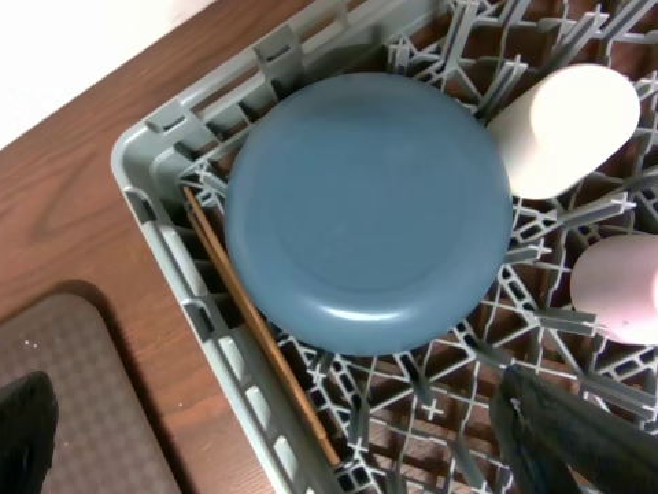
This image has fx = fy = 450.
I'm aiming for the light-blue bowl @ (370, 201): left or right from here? Right.
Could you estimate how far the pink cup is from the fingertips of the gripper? 10.4 in.
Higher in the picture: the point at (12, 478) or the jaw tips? The jaw tips.
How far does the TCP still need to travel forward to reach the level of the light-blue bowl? 7.4 in.
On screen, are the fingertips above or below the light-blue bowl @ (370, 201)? Below.
